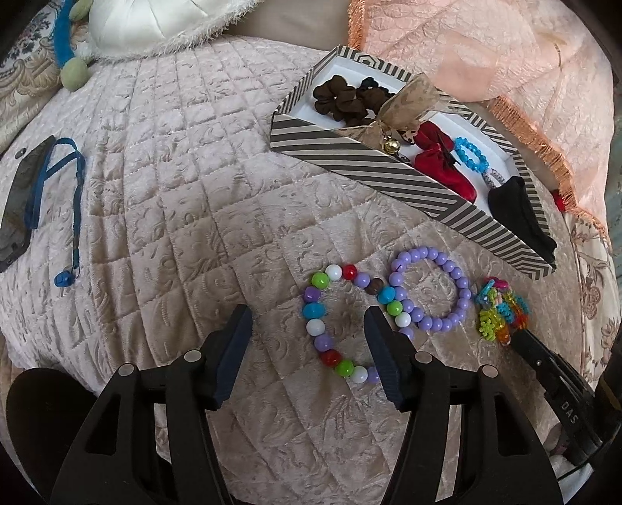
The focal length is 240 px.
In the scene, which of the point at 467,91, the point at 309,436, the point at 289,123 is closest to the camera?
the point at 309,436

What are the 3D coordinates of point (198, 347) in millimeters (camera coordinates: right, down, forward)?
(-57, 48, 108)

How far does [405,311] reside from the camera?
13.4cm

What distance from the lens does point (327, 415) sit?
108 millimetres

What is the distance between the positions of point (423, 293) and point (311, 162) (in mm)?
126

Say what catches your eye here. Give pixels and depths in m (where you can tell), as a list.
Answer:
- blue lanyard (78, 194)
- purple bead bracelet (432, 295)
- blue bead ring (470, 154)
- striped box (373, 171): 0.159 m
- multicoloured bead bracelet (323, 311)

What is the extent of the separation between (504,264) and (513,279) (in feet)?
0.074

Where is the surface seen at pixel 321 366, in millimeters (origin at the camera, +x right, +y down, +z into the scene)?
(7, 59, 118)

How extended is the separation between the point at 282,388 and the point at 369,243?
104mm

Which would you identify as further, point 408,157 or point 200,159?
point 408,157

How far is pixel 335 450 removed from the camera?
101mm

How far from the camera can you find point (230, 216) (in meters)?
0.143

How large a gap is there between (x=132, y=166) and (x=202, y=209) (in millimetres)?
82

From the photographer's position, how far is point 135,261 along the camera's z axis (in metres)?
0.118

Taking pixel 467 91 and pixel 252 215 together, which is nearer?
pixel 252 215

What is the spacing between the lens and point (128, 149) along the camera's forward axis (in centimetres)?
14.8

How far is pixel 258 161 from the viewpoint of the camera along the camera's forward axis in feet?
0.547

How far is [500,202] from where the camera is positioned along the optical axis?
193 millimetres
